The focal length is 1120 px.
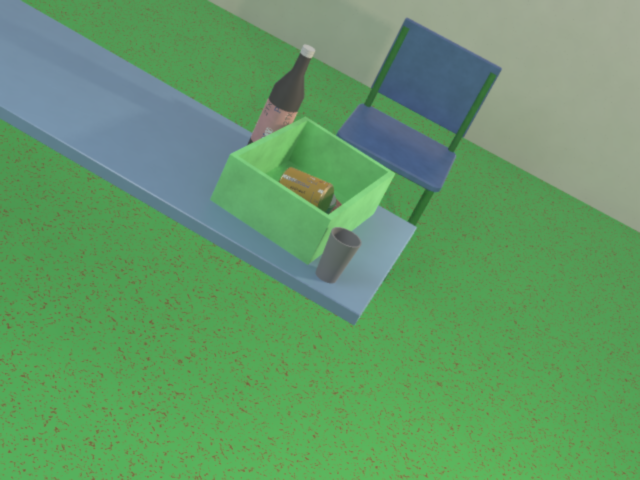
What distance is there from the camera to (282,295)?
3.974 m

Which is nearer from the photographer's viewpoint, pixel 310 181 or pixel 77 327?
pixel 310 181

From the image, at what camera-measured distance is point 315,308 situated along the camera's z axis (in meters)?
3.996

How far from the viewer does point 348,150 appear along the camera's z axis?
266.9 cm

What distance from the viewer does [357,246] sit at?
2.313 m

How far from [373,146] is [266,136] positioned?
170.6 cm

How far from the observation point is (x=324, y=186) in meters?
2.448

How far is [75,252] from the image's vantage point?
366.3cm

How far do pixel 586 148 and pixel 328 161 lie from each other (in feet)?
11.256

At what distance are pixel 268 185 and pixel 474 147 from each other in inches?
146.12

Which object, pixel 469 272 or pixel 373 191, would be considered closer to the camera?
pixel 373 191

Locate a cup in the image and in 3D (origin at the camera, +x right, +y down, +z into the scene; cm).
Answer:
[337,254], at (3.6, 3.0, 231.1)

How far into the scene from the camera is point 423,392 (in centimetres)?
384.9

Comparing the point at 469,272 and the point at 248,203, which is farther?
the point at 469,272

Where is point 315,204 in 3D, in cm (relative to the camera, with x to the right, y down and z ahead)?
(-1.0, -7.7, 244.5)

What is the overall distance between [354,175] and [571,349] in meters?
2.175

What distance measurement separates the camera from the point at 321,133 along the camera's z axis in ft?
8.808

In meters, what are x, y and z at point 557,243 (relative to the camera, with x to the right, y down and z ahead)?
(1.135, 0.017, 5.365)
